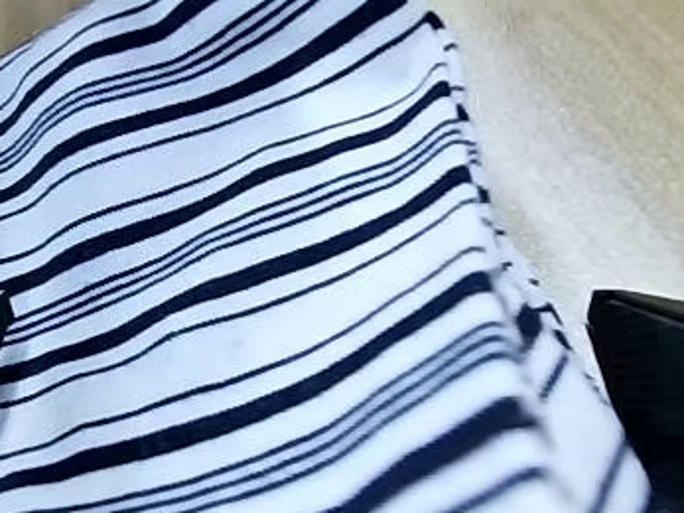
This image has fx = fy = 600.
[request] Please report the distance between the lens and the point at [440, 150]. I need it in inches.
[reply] 4.4in
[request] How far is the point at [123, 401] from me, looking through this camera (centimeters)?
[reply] 9.0cm
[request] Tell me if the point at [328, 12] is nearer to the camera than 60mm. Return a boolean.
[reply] False
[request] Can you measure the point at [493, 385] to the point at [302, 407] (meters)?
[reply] 0.027m
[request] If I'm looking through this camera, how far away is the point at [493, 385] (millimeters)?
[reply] 85mm
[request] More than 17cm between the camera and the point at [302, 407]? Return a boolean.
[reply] False
